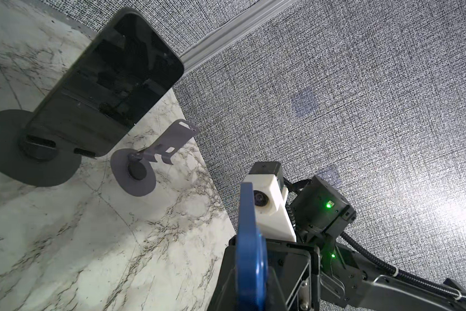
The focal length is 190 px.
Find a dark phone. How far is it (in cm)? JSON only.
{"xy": [127, 69], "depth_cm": 17.4}
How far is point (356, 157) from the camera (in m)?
0.574
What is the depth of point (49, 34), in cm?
27.8
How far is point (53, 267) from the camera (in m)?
0.190
